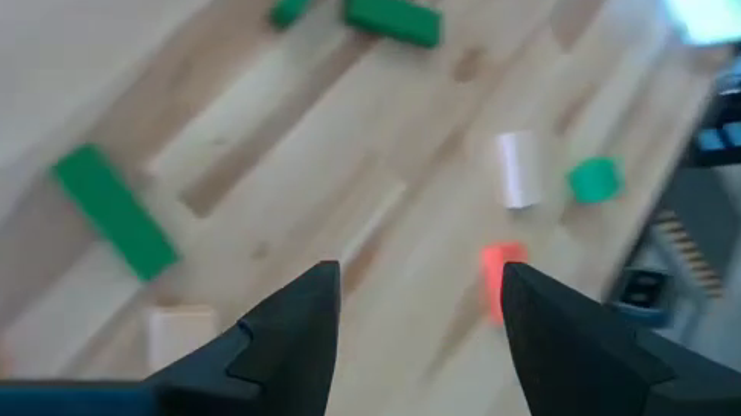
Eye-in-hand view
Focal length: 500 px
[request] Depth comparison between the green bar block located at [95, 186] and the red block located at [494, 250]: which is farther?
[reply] The red block
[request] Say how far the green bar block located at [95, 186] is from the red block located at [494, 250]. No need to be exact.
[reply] Around 28 cm
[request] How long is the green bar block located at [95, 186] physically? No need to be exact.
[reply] Around 7 cm
